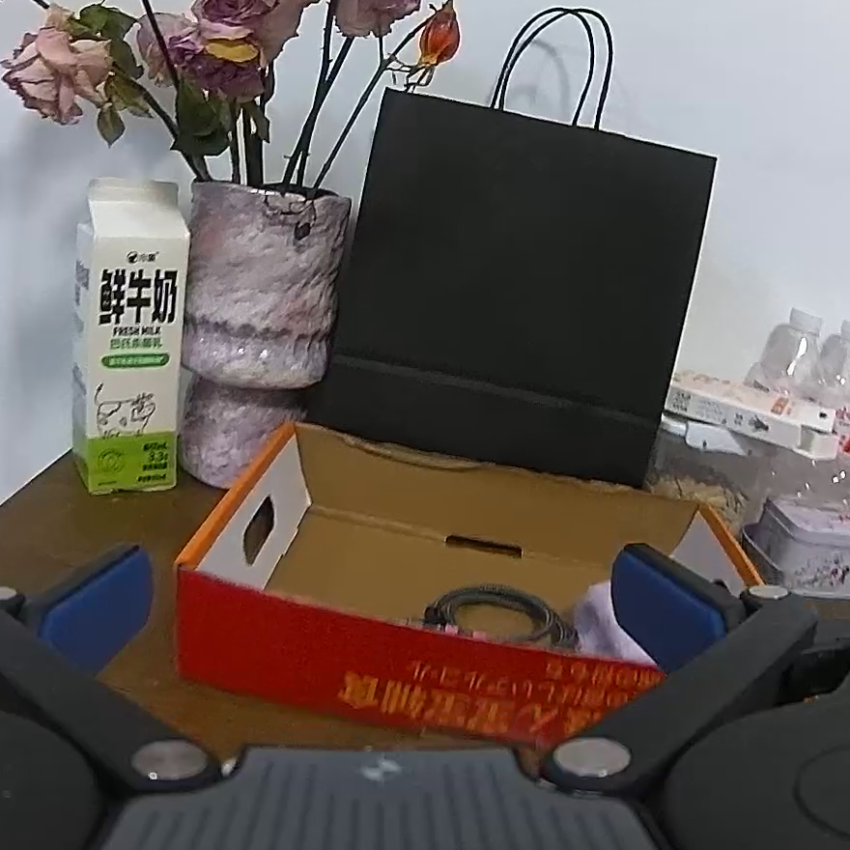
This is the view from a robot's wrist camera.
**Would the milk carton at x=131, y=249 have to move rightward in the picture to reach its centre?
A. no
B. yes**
B

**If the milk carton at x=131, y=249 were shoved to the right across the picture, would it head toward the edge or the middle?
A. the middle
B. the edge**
A

